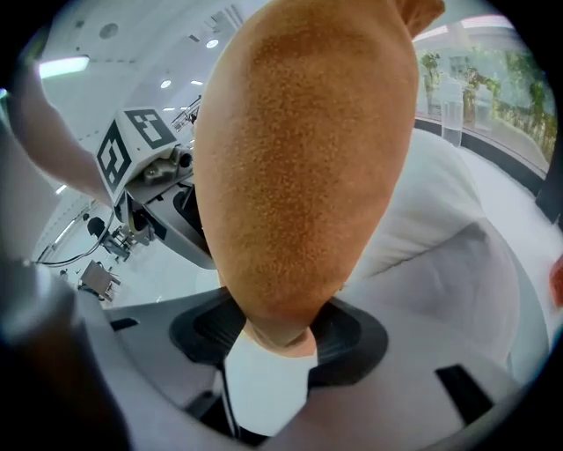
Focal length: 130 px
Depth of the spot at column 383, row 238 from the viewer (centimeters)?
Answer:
20.4
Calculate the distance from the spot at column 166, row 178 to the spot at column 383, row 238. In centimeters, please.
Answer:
33.5
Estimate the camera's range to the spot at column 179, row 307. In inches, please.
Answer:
1.9
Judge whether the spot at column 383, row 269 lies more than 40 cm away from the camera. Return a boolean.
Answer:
False
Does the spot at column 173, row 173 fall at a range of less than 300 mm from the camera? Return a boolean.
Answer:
True
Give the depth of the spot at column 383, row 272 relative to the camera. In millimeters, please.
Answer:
190
